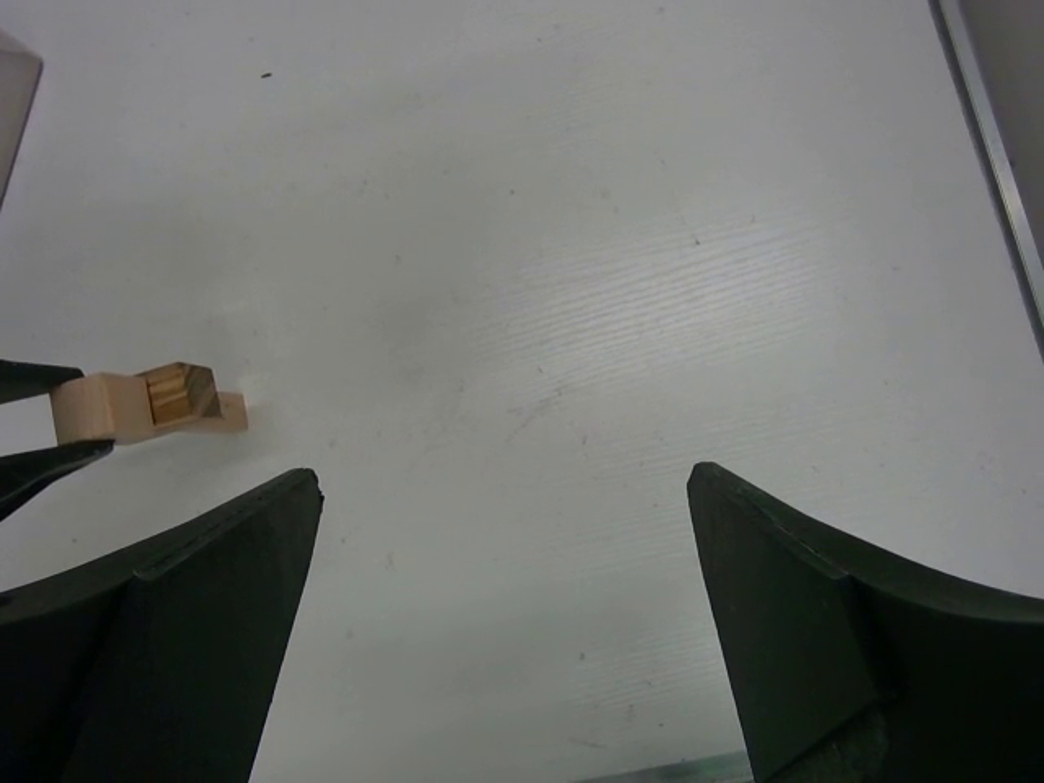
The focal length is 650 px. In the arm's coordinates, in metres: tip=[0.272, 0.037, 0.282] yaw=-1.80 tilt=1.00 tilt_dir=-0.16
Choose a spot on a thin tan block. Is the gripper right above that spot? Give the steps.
Thin tan block: at (103, 406)
Spot straight below the gripper: (568, 477)
Error right in the picture ≈ -0.209 m
Error up in the picture ≈ 0.036 m
Picture right, in the arm's axes = (cos(yaw), sin(yaw)) = (cos(-1.80), sin(-1.80)) = (-0.227, -0.974)
Picture up, in the arm's axes = (-sin(yaw), cos(yaw)) = (0.974, -0.227)
Move = error right * picture right + error up * picture up = -0.209 * (-0.227, -0.974) + 0.036 * (0.974, -0.227) = (0.083, 0.195) m
Goal = tip + move = (0.272, 0.037) + (0.083, 0.195) = (0.355, 0.232) m
Distance to move = sqrt(0.083^2 + 0.195^2) = 0.212 m
Lined up (within 0.02 m)? 0.212 >= 0.02, so no
